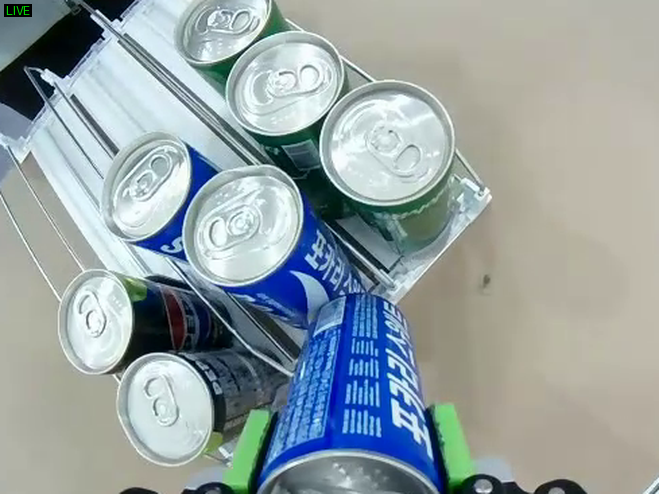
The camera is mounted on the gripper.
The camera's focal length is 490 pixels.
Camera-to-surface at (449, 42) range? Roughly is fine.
34 centimetres.
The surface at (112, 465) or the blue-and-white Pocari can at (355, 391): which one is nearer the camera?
The blue-and-white Pocari can at (355, 391).
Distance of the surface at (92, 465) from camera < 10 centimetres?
No.
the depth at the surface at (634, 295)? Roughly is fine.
28 centimetres.
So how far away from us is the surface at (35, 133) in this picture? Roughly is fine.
41 centimetres.
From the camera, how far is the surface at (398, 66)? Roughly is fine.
34 centimetres.
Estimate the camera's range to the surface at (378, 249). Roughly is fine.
31 centimetres.
